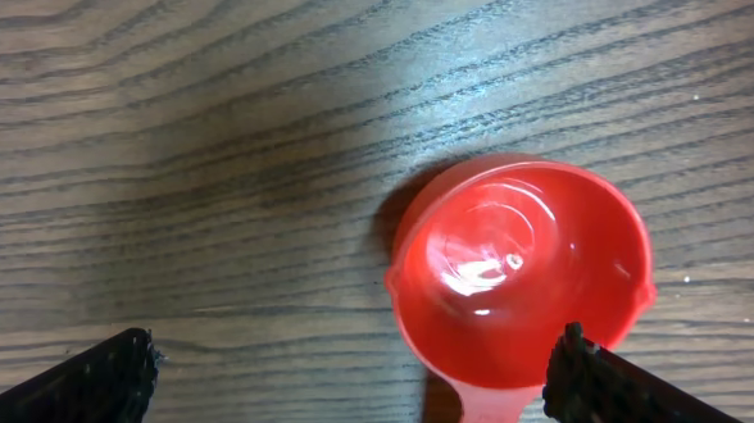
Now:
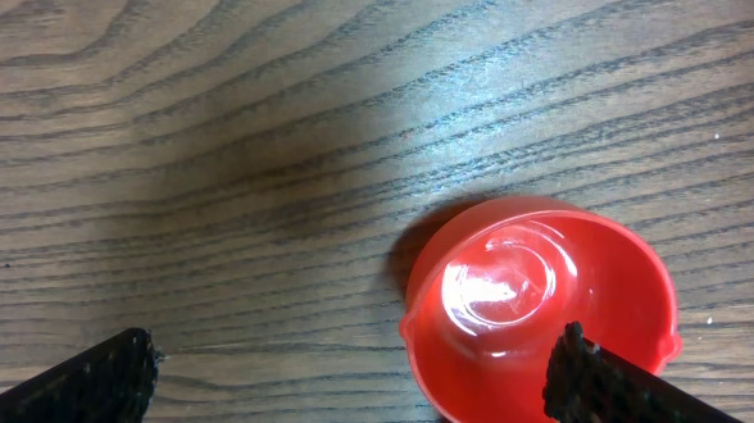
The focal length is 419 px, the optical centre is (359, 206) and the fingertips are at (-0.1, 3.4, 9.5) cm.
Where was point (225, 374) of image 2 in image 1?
[215, 337]
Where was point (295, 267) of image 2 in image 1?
[283, 230]
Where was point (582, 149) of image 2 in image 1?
[565, 110]
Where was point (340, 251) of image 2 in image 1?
[327, 214]
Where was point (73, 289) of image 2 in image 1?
[62, 254]
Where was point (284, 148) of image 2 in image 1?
[270, 110]
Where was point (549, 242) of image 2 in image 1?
[532, 199]
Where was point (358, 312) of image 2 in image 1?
[345, 274]
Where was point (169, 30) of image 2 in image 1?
out of view
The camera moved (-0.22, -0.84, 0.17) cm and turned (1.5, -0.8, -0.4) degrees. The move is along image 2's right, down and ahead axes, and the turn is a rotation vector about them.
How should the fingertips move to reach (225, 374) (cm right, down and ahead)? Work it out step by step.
Same point in image 1: (215, 337)
Lens distortion: small
Corrected for the turn = (215, 337) rotated by (-1.5, 0.8, 0.4) degrees = (219, 347)
Shift in y = 347 - 374 = -27 px
Pixels from centre = 347 - 206 = 141 px
Depth = (focal length * move down - pixels from centre * move ahead) / shift = (419 * (-0.84) - 141 * 0.17) / (-27) = (-351.96 - 23.97) / (-27) = -375.93 / (-27) = 13.9 cm
Right of the camera = (x - centre x) * depth / focal length = (225 - 359) * 13.9 / 419 = -4.4 cm
Down from the camera = (y - centre y) * depth / focal length = (374 - 206) * 13.9 / 419 = 5.6 cm
From the fingertips = (right, down, depth) - fingertips = (-4.4, 5.6, 13.9) - (-0.1, 3.4, 9.5) = (-4.3, 2.2, 4.4) cm
If I closed now, would that point be between the fingertips? no
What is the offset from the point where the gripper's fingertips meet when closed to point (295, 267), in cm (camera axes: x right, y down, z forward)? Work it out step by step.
Same point in image 1: (283, 230)
Lens distortion: small
Corrected for the turn = (283, 230) rotated by (-1.5, 0.8, 0.4) degrees = (289, 240)
Shift in y = 240 - 267 = -27 px
Pixels from centre = 240 - 206 = 34 px
Depth = (focal length * move down - pixels from centre * move ahead) / shift = (419 * (-0.84) - 34 * 0.17) / (-27) = (-351.96 - 5.78) / (-27) = -357.74 / (-27) = 13.2 cm
Right of the camera = (x - centre x) * depth / focal length = (295 - 359) * 13.2 / 419 = -2.0 cm
Down from the camera = (y - centre y) * depth / focal length = (267 - 206) * 13.2 / 419 = 1.9 cm
From the fingertips = (right, down, depth) - fingertips = (-2.0, 1.9, 13.2) - (-0.1, 3.4, 9.5) = (-1.9, -1.5, 3.7) cm
If I closed now, would that point be between the fingertips? no
